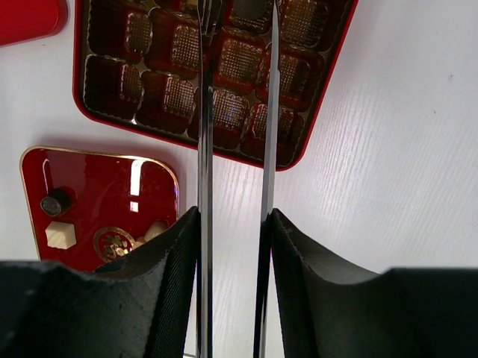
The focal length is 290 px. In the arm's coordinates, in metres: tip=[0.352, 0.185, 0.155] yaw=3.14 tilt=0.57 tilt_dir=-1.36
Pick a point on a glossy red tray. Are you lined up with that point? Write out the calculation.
Glossy red tray: at (120, 194)
Spot straight below the gripper: (250, 168)
Error right in the picture ≈ -0.144 m
Error up in the picture ≈ -0.050 m
Picture right, in the arm's axes = (cos(yaw), sin(yaw)) = (cos(3.14), sin(3.14)) = (-1.000, 0.002)
Picture up, in the arm's axes = (-sin(yaw), cos(yaw)) = (-0.002, -1.000)
Move = error right × picture right + error up × picture up = -0.144 × (-1.000, 0.002) + (-0.050) × (-0.002, -1.000) = (0.144, 0.050) m
New position = tip + move = (0.352, 0.185) + (0.144, 0.050) = (0.496, 0.235) m
Distance to move = √(0.144² + 0.050²) = 0.152 m
Lined up (within 0.02 m)? 0.152 ≥ 0.02, so no
